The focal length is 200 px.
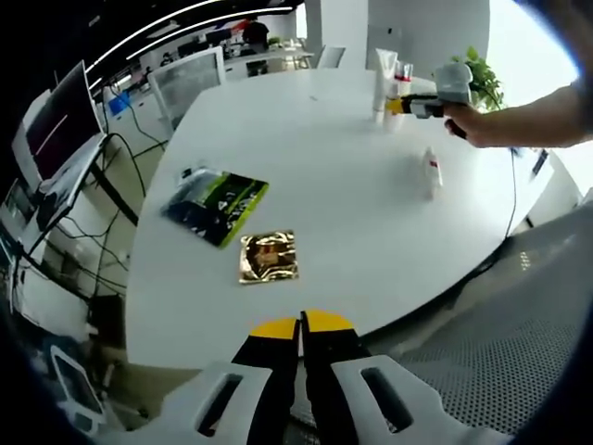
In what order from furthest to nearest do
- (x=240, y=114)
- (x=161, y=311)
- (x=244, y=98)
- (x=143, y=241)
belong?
(x=244, y=98), (x=240, y=114), (x=143, y=241), (x=161, y=311)

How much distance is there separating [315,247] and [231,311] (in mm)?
117

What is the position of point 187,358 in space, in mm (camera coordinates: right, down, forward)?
(-121, 145, 146)

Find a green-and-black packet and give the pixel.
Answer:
(218,204)

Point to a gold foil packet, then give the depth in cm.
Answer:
[269, 258], 21.6 cm

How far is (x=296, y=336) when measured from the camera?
3.25 inches

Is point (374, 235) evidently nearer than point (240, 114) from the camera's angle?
Yes

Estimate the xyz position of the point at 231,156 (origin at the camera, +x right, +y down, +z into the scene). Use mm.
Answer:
(-131, -124, 341)

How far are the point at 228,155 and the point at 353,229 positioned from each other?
0.882 feet

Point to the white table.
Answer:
(315,176)

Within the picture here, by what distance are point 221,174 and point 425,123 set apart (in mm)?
535

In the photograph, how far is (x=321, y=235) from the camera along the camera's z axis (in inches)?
9.06

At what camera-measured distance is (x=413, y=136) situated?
14.45 inches

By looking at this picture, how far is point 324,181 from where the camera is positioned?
28.4 centimetres

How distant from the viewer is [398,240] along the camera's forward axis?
0.218 meters

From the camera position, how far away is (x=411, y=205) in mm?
250

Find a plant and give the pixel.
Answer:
(482,79)

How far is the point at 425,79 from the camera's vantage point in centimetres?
178.6

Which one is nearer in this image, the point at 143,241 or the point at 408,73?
the point at 143,241

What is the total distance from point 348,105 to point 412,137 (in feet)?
0.692

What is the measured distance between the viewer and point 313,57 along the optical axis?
1.869m
